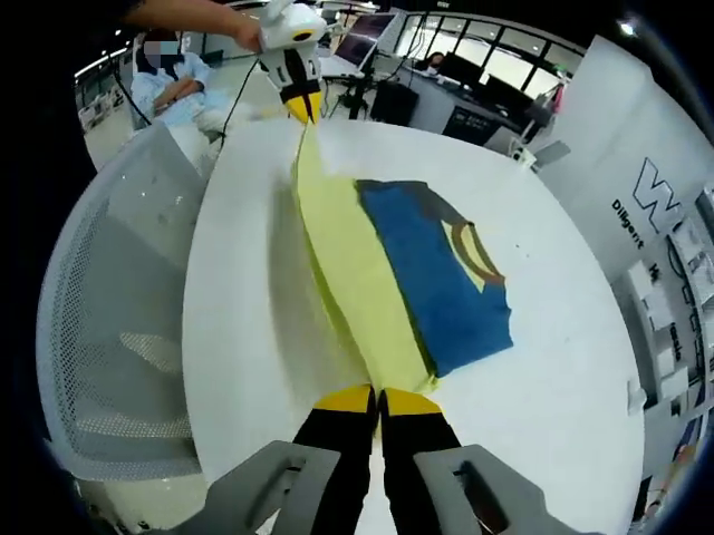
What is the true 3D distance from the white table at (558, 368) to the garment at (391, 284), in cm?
35 cm

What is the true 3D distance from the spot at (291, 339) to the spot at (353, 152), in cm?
41 cm

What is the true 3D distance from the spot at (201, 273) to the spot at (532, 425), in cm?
51 cm

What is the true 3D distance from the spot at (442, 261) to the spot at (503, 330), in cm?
14 cm

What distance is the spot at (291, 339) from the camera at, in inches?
9 in

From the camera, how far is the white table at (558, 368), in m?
0.30 m

